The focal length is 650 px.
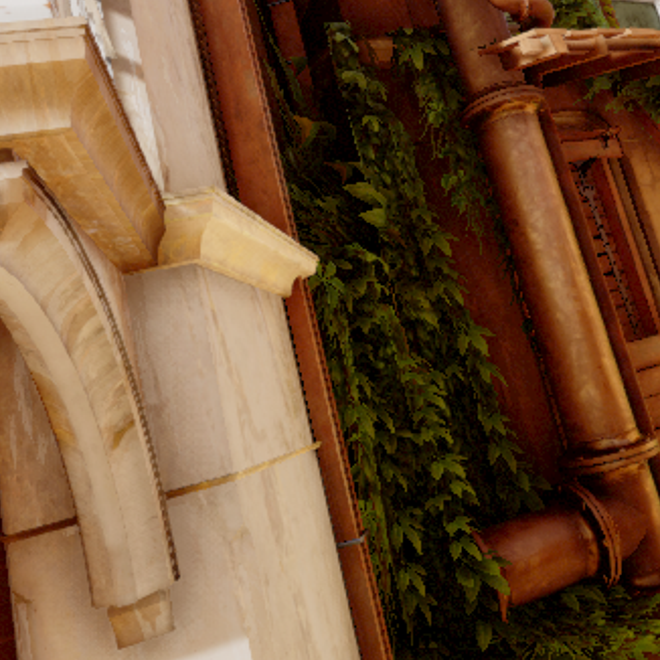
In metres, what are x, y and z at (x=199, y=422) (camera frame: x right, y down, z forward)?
(-0.41, 0.28, 2.23)

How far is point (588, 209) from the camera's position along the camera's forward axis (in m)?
6.15

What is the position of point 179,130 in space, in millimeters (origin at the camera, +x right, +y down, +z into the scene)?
(-627, -864, 2786)

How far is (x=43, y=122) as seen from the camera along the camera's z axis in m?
1.23

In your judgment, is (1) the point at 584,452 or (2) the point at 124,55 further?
(1) the point at 584,452

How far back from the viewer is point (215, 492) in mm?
2207

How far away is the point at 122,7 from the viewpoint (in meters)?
2.60

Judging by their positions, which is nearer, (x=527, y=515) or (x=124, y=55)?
(x=124, y=55)

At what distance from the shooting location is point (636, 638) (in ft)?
12.3

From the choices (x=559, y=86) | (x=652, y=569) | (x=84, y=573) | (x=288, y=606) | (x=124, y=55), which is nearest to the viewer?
(x=84, y=573)

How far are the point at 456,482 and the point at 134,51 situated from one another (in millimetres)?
3042

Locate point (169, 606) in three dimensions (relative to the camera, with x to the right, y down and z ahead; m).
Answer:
(-0.45, 0.80, 2.11)

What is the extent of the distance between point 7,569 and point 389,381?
2.24 meters

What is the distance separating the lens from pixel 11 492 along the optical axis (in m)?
2.16

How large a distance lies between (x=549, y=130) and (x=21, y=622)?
15.7ft

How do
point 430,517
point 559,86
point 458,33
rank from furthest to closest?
point 559,86
point 458,33
point 430,517

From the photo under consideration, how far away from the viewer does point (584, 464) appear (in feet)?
14.6

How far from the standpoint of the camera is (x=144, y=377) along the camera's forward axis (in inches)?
88.1

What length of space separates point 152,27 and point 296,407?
1.78 m

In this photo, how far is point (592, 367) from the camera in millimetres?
4527

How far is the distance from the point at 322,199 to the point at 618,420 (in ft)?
8.71

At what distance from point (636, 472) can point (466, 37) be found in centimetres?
357

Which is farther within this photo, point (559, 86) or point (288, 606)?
point (559, 86)
